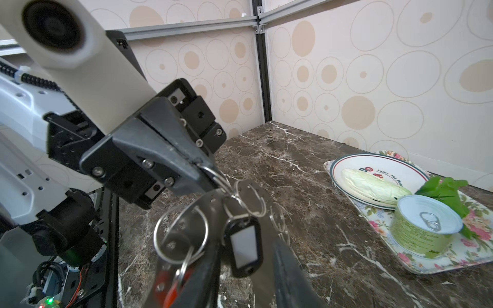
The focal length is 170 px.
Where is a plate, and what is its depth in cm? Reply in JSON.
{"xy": [386, 167], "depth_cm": 45.3}
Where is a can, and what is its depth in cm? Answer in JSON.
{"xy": [425, 225], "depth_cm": 26.5}
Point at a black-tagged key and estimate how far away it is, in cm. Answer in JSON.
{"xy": [242, 230], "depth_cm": 9.1}
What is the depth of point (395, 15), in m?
0.414
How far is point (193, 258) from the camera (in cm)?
8.0
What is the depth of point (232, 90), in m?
0.800
